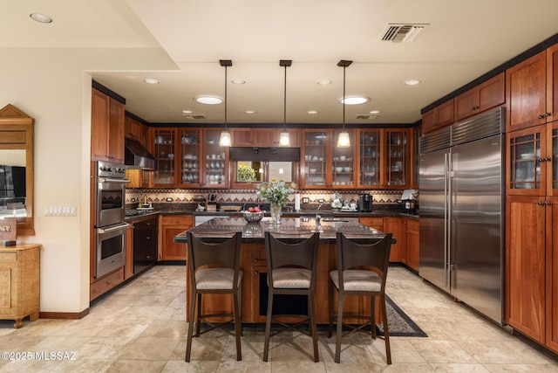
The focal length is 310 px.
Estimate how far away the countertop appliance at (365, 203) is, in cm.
593.4
